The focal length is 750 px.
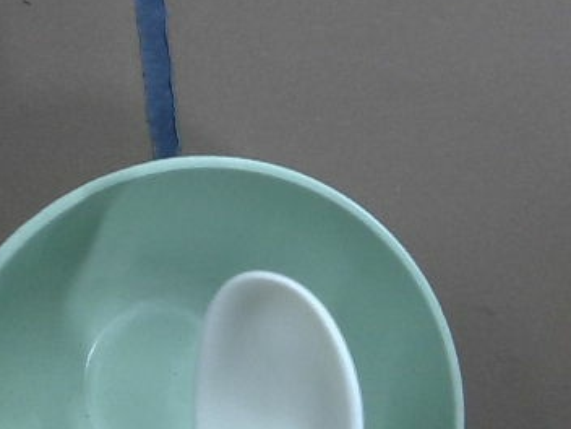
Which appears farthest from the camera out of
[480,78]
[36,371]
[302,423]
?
[480,78]

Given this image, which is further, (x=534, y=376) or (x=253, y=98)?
(x=534, y=376)

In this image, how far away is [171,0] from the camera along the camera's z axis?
0.234m

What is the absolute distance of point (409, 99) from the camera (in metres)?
0.260

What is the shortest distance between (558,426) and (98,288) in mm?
172

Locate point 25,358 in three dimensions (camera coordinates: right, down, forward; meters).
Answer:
(-0.071, 0.039, 0.201)

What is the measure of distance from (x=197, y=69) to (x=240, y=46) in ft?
0.054

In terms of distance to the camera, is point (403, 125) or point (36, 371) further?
point (403, 125)

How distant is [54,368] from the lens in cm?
21.2

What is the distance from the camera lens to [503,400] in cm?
27.3

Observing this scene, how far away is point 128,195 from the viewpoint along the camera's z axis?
0.607ft

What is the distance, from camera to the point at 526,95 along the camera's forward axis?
274 millimetres

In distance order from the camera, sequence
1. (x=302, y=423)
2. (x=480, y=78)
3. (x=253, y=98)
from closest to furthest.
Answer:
(x=302, y=423), (x=253, y=98), (x=480, y=78)

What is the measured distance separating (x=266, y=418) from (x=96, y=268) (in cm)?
8.6

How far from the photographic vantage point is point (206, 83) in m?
0.238

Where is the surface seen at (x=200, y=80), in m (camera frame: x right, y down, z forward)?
(-0.027, -0.042, 0.237)

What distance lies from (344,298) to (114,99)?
92mm

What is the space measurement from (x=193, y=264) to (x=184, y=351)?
28 mm

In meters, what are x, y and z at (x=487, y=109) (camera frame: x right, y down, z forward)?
(0.069, -0.036, 0.269)

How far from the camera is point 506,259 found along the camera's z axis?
0.273m

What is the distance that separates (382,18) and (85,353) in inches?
5.71

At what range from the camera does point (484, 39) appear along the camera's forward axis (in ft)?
0.880

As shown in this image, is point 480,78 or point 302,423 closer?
point 302,423
